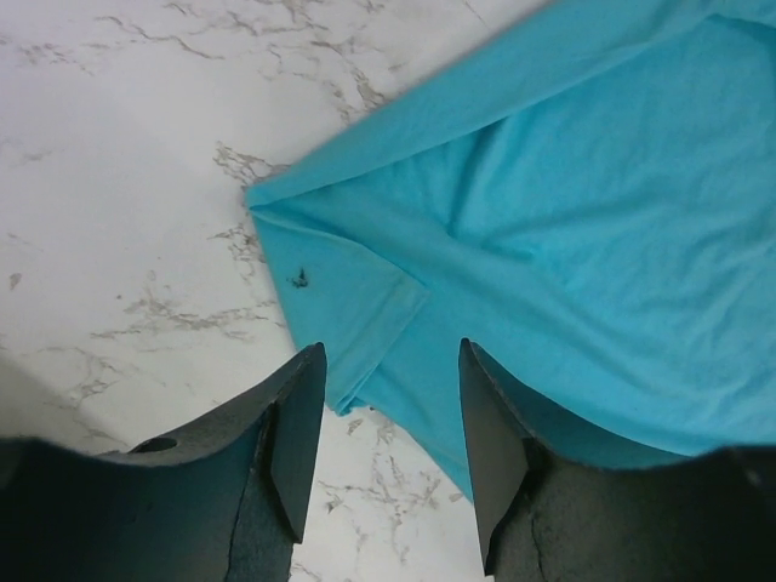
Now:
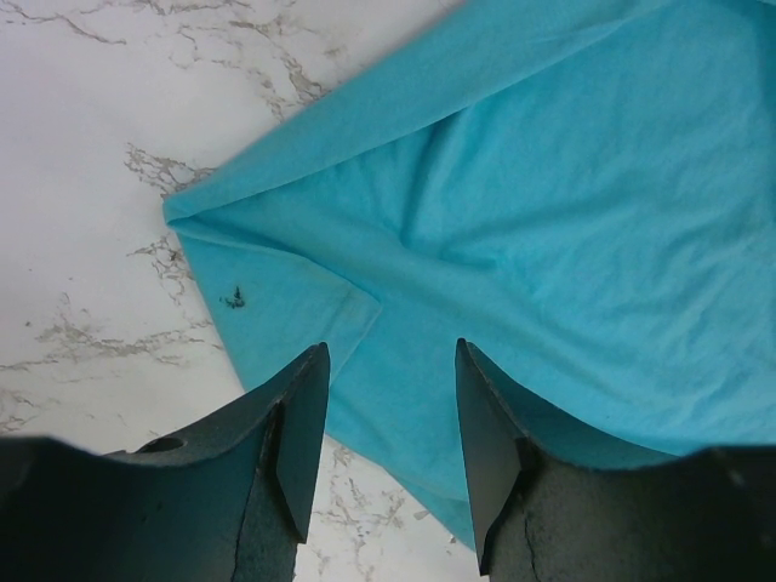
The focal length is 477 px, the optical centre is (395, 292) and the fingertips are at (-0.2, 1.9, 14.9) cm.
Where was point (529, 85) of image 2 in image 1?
[566, 97]
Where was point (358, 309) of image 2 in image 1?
[407, 293]
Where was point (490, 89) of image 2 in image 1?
[530, 100]
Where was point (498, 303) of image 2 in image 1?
[534, 293]
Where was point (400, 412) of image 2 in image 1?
[441, 391]
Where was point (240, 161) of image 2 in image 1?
[312, 159]
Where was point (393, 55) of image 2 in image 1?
[448, 70]
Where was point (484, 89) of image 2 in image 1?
[525, 100]
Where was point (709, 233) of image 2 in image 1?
[731, 235]
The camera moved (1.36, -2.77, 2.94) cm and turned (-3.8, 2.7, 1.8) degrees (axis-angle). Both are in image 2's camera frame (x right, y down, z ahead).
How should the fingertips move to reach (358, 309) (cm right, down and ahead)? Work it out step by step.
Match in image 1: (407, 293)
Lens distortion: small
With the camera's turn undone = (407, 293) rotated by (3.8, -2.7, -1.8) degrees = (384, 261)
Disparity in y = 261 − 309 = -48 px
Pixels from centre = 261 − 292 = -31 px
Depth = (focal length × move down − pixels from centre × move ahead) / disparity = (477 × (-2.77) − (-31) × 2.94) / (-48) = (-1321.29 − (-91.14)) / (-48) = -1230.15 / (-48) = 25.6 cm
Right of the camera = (x − centre x) × depth / focal length = (358 − 395) × 25.6 / 477 = -2.0 cm
Down from the camera = (y − centre y) × depth / focal length = (309 − 292) × 25.6 / 477 = 0.9 cm
From the fingertips = (right, down, depth) − fingertips = (-2.0, 0.9, 25.6) − (-0.2, 1.9, 14.9) = (-1.8, -1.0, 10.7) cm
Between the fingers? no
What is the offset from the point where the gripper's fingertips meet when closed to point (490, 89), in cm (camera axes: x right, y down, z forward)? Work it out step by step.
Match in image 1: (530, 100)
Lens distortion: small
With the camera's turn undone = (530, 100) rotated by (3.8, -2.7, -1.8) degrees = (503, 61)
Disparity in y = 61 − 89 = -28 px
Pixels from centre = 61 − 292 = -231 px
Depth = (focal length × move down − pixels from centre × move ahead) / disparity = (477 × (-2.77) − (-231) × 2.94) / (-28) = (-1321.29 − (-679.14)) / (-28) = -642.15 / (-28) = 22.9 cm
Right of the camera = (x − centre x) × depth / focal length = (490 − 395) × 22.9 / 477 = 4.6 cm
Down from the camera = (y − centre y) × depth / focal length = (89 − 292) × 22.9 / 477 = -9.7 cm
From the fingertips = (right, down, depth) − fingertips = (4.6, -9.7, 22.9) − (-0.2, 1.9, 14.9) = (4.8, -11.6, 8.0) cm
Between the fingers? no
